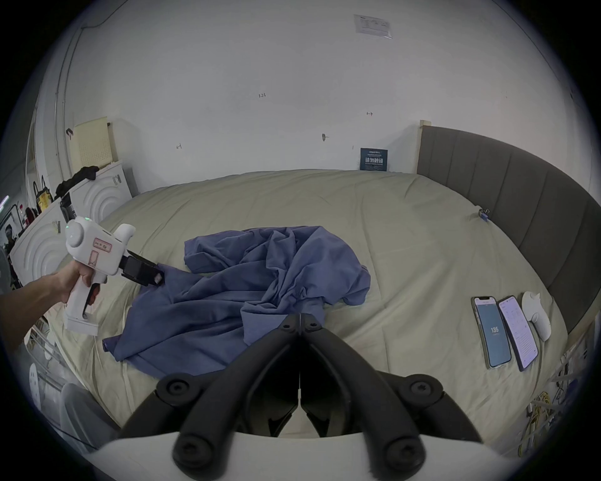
### Which of point column 334, row 164 and point column 392, row 338 is the camera farther from?
point column 334, row 164

### Which of point column 238, row 140 and point column 454, row 287 is the camera farther from?
point column 238, row 140

### Which of point column 352, row 300 and point column 194, row 192 is the camera farther from?
point column 194, row 192

### Distance of point column 454, row 287 relative to point column 194, row 192?
101.1 cm

### What distance is point column 274, row 129 from the camera at?
89.8 cm

